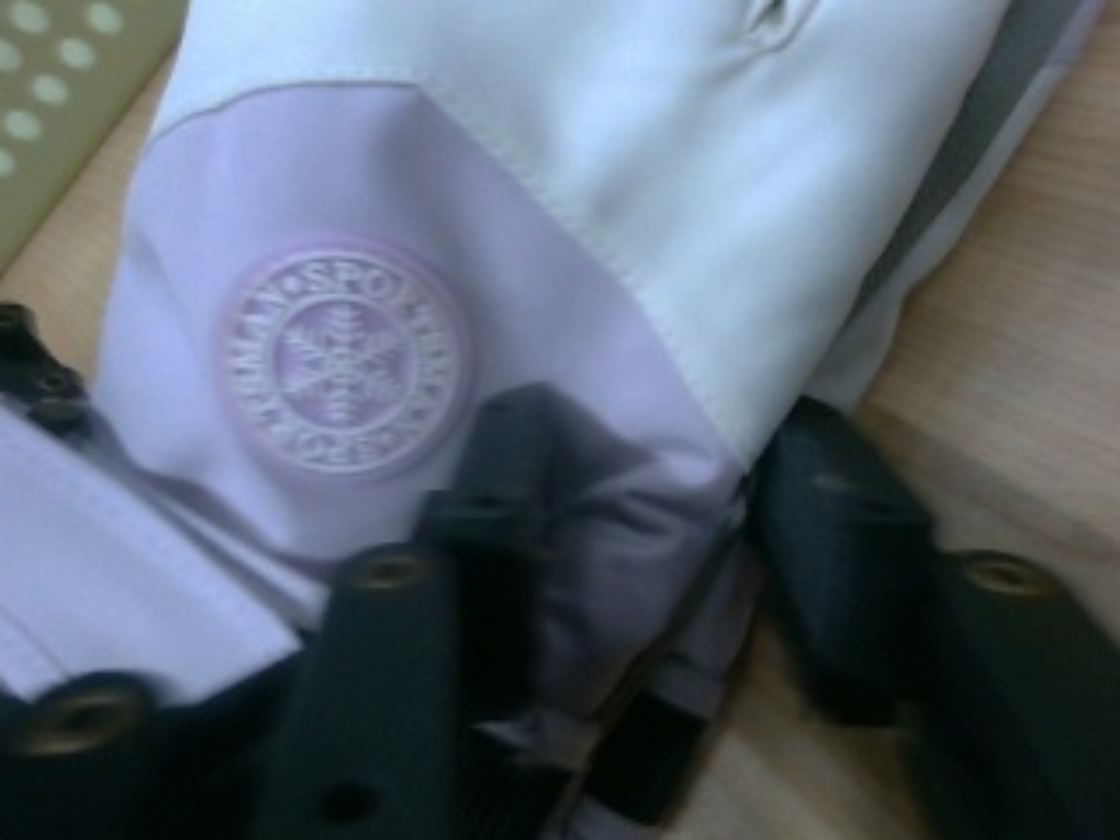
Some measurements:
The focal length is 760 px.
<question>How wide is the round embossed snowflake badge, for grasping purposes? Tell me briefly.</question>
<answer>Somewhere near 2.7 cm.</answer>
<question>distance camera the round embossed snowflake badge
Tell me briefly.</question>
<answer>About 8.9 cm from the camera.</answer>
